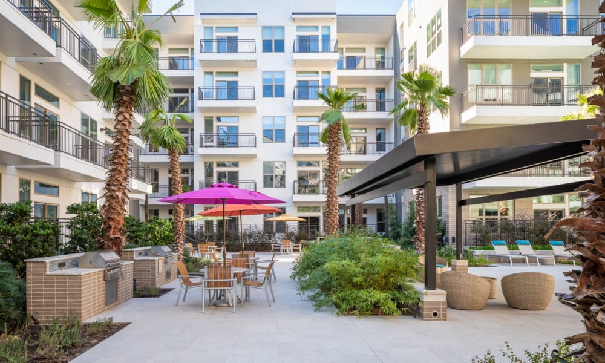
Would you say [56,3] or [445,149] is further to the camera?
[56,3]

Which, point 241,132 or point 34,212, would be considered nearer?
point 34,212

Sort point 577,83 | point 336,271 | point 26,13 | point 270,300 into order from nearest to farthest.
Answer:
1. point 336,271
2. point 270,300
3. point 26,13
4. point 577,83

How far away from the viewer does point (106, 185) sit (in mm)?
10430

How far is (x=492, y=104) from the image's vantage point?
22828mm

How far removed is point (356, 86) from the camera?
35.8m

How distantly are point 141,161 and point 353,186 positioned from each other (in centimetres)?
2326

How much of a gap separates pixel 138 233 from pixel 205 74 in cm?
2049

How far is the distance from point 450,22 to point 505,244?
1150cm

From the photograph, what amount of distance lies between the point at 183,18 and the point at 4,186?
24.1m

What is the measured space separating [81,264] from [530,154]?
8659 mm

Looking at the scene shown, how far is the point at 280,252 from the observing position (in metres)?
25.7

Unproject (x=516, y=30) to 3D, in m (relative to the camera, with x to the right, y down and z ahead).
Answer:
(10.77, -7.58, 23.03)

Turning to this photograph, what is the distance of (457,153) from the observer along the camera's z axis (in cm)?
777

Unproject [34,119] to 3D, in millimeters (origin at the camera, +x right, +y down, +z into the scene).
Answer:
(-8117, -1876, 13875)

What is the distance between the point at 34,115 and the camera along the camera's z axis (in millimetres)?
13281

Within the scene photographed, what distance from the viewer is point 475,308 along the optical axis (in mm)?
8875

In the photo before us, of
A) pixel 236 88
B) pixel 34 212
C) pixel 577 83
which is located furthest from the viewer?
pixel 236 88

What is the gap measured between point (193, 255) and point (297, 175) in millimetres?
12961

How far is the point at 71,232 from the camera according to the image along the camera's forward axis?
1509cm

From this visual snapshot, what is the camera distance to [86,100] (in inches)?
722

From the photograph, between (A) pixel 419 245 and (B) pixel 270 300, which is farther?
(A) pixel 419 245

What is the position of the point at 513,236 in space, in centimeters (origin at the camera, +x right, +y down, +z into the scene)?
(1062, 278, 2305)
